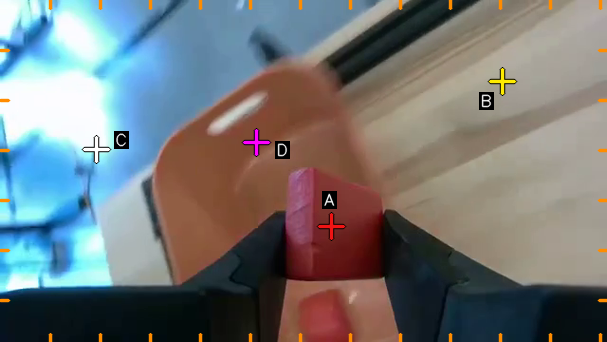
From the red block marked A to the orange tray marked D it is 176 mm.
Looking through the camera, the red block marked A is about 87 mm away.
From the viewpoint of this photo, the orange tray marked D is 251 mm away.
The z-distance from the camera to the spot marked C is 1802 mm.
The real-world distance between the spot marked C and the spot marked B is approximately 2108 mm.
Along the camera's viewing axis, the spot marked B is 200 mm out.
